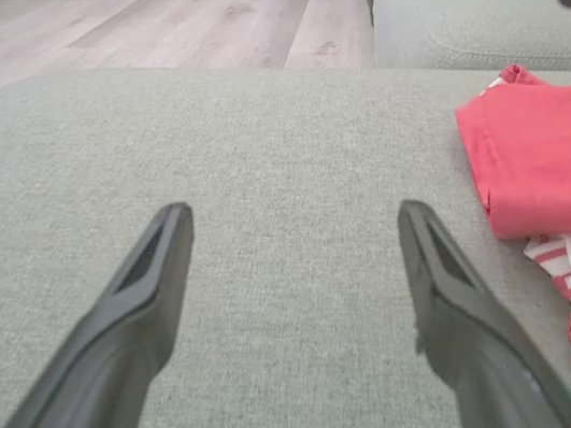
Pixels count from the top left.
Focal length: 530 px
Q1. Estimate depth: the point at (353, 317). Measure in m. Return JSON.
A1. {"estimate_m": 0.214}

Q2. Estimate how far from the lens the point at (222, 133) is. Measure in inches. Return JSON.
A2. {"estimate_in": 13.3}

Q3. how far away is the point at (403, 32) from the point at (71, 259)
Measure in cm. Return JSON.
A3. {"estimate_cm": 65.9}

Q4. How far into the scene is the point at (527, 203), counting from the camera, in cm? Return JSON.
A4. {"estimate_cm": 20.8}

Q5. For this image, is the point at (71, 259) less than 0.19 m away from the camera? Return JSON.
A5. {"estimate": false}

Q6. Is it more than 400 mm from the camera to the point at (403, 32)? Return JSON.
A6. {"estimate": true}

